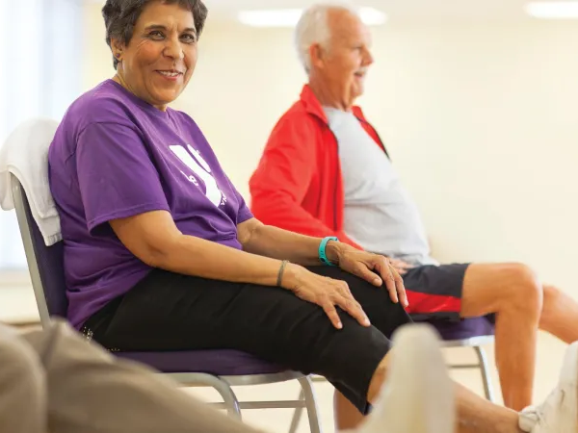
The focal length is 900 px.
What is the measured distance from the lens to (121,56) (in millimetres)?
1825

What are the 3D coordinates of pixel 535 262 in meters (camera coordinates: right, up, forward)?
(2.12, -0.39, 7.76)

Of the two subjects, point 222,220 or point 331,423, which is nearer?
point 222,220

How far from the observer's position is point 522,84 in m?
7.87

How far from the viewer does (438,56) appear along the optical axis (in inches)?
313

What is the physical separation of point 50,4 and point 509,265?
18.3 ft

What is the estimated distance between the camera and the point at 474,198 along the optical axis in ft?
25.7

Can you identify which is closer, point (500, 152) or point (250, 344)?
point (250, 344)

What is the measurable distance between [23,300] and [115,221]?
5.14 metres

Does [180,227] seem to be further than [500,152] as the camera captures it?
No

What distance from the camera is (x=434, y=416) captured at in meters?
0.92

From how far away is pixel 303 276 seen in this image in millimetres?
1547

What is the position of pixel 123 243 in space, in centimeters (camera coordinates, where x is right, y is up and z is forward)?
(-28, -5, 155)

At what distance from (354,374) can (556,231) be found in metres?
6.73

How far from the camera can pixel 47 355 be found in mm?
956

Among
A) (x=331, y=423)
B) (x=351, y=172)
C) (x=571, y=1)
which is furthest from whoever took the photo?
(x=571, y=1)

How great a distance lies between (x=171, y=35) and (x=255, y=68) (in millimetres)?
6380

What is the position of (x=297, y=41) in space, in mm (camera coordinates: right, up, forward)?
(26, 550, 2838)

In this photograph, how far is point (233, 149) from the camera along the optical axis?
8.14 meters

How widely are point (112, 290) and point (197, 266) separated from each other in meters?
0.16

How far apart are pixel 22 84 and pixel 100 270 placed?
16.5 ft

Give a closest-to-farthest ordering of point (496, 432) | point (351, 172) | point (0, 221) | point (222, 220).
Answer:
point (496, 432)
point (222, 220)
point (351, 172)
point (0, 221)

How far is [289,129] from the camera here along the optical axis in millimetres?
2387
